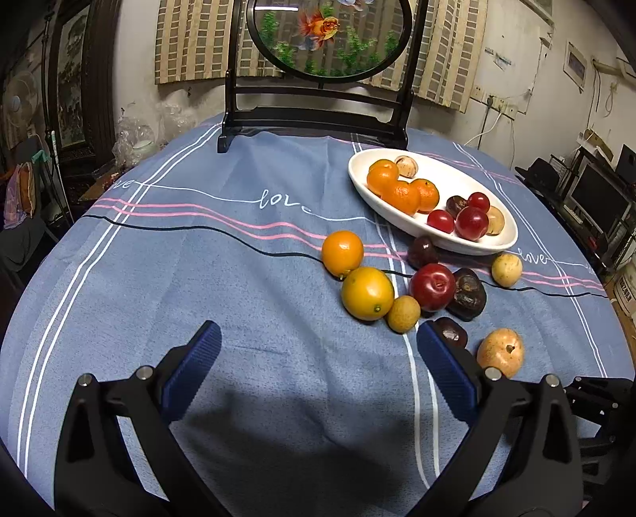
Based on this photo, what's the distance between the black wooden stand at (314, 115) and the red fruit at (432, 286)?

From the black wooden stand at (314, 115) to the red fruit at (432, 286) it is 15.6 inches.

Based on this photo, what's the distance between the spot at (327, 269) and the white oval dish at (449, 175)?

From the spot at (327, 269) to the white oval dish at (449, 175) it is 12.3 inches.

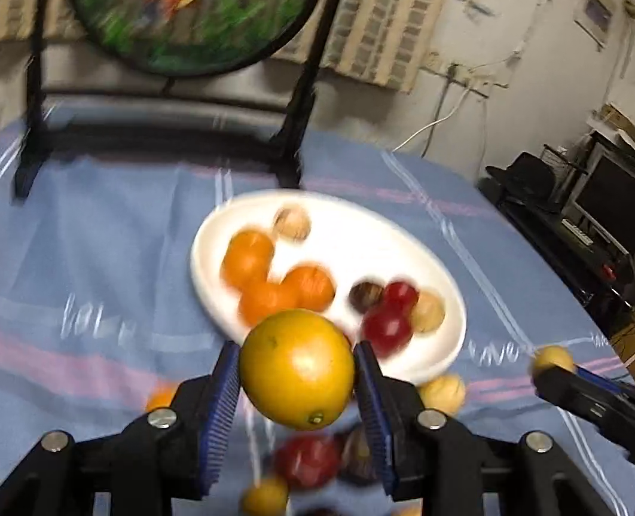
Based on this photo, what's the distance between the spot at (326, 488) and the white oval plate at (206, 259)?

From the spot at (326, 488) to the white oval plate at (206, 259) it is 7.8 inches.

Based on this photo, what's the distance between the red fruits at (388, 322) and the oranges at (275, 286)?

From the red fruits at (388, 322) to the oranges at (275, 286) it is 3.5 inches.

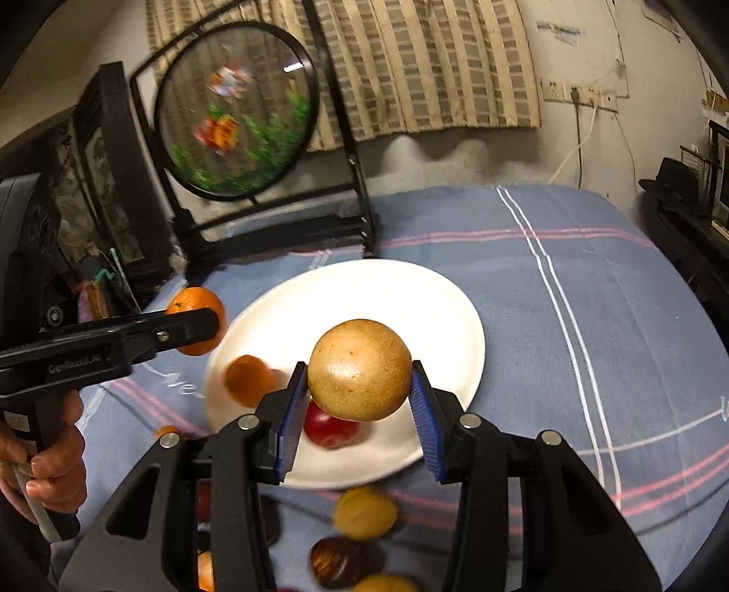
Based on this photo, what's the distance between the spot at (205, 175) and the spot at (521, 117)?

From the spot at (205, 175) to the spot at (521, 117) it is 33.1 inches.

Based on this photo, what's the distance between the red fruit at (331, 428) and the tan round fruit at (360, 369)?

From the red fruit at (331, 428) to the tan round fruit at (360, 369) it is 3.4 inches.

